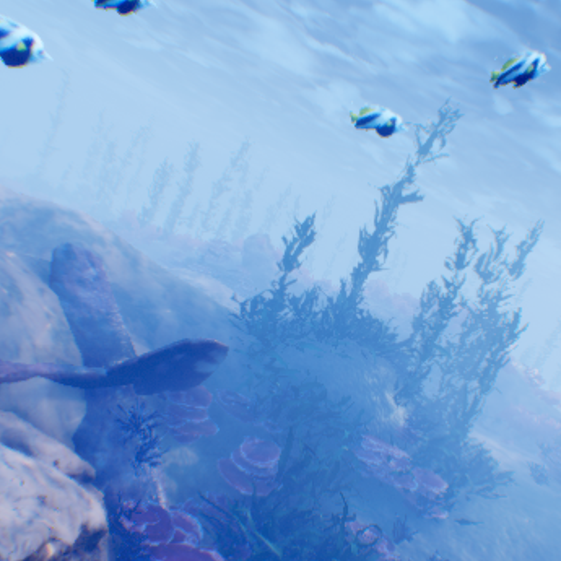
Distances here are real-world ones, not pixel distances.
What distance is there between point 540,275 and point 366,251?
60.0m

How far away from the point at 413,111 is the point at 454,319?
1111 centimetres

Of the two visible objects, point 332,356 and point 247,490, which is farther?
point 332,356

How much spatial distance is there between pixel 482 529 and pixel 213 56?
31909 mm

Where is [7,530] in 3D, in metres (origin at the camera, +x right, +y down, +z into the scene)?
(-2.42, 2.27, 4.80)

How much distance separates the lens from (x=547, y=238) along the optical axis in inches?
1651

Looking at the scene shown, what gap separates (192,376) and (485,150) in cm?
2421

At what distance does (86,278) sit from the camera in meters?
9.37

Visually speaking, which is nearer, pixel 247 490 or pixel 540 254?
pixel 247 490

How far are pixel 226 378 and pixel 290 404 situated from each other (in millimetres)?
1531

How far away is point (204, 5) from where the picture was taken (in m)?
26.8

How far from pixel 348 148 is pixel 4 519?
4096 centimetres

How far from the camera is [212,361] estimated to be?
9187 millimetres

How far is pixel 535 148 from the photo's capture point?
2441 centimetres

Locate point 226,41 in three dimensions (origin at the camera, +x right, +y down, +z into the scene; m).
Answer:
(-2.78, -13.12, 30.52)

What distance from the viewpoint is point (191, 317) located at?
12121 mm

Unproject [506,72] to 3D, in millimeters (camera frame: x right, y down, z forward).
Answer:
(1863, -1688, 4214)

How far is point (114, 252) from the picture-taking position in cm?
1239

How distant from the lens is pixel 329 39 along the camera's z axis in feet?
77.3

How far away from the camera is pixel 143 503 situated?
7.29 metres

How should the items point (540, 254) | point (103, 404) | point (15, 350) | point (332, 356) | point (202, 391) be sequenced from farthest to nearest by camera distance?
point (540, 254), point (332, 356), point (202, 391), point (103, 404), point (15, 350)

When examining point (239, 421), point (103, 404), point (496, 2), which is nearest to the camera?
point (103, 404)

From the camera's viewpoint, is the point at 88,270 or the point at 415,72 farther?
the point at 415,72
